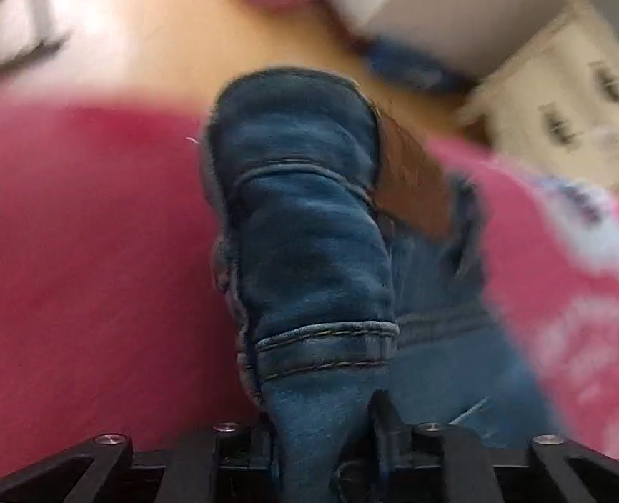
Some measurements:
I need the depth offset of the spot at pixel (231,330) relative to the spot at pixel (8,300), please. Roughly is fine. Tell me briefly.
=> Something like 4 cm.
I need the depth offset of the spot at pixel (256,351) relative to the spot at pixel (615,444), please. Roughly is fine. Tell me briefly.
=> Something like -20 cm.
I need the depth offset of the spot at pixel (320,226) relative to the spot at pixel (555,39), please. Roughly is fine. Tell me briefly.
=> Something like -112 cm.
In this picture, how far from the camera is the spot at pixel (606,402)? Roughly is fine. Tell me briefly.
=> 34 cm or so.
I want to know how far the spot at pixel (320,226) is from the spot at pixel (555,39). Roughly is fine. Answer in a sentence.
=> The distance is about 142 cm.
